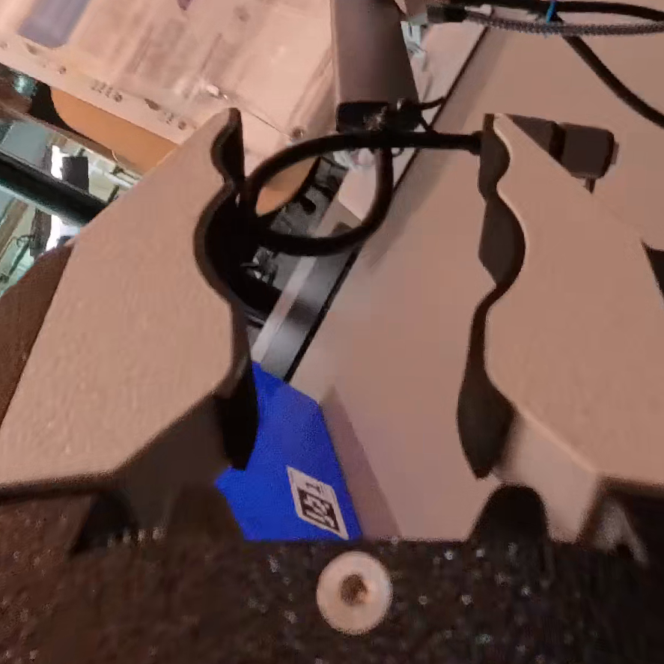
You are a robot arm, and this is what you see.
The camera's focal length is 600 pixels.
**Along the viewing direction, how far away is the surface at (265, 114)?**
43.6 cm.

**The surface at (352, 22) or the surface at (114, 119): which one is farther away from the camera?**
The surface at (114, 119).

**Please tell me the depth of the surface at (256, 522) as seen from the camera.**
28.5 cm.

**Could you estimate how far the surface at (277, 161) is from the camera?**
14.2 cm.

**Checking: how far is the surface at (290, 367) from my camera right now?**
56.3 cm.

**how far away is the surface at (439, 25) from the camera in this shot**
57.5 cm.

